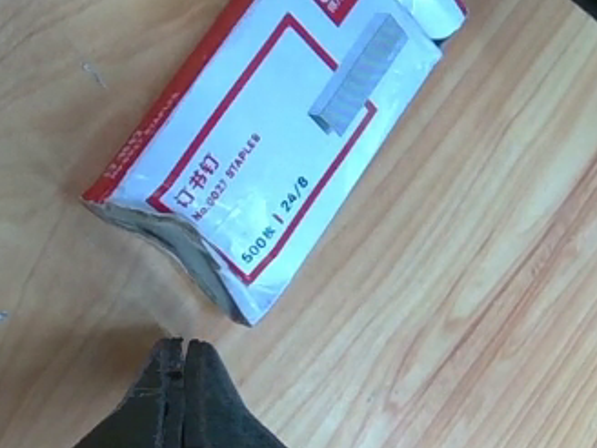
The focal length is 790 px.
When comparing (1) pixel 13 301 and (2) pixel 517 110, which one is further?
(2) pixel 517 110

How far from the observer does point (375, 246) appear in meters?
0.176

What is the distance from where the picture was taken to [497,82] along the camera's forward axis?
190 mm

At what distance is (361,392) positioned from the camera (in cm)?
17.9

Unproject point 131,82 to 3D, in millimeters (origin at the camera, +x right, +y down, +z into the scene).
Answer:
(-30, -25, 139)

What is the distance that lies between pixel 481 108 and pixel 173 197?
0.085m

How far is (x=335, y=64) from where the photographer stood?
0.149 m

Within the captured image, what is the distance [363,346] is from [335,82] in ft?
0.199

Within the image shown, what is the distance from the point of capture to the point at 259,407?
164 millimetres

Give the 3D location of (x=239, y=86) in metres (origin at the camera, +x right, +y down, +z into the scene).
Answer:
(-0.011, -0.024, 0.139)

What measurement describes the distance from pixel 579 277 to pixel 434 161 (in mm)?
61

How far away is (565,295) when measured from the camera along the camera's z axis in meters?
0.213

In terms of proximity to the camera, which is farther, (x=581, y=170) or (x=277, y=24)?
(x=581, y=170)

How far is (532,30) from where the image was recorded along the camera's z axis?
193 mm

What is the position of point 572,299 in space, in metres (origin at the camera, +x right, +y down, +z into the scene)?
(0.070, 0.020, 0.215)

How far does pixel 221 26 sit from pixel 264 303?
0.051 m

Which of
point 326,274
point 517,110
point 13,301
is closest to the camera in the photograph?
point 13,301

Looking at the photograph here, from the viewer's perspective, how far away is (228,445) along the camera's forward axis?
0.092 meters

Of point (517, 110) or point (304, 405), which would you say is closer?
point (304, 405)

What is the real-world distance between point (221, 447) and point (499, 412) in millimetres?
130

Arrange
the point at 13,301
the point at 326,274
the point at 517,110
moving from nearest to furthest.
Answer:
the point at 13,301
the point at 326,274
the point at 517,110

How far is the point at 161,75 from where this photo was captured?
0.142 meters

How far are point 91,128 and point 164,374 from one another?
46 millimetres
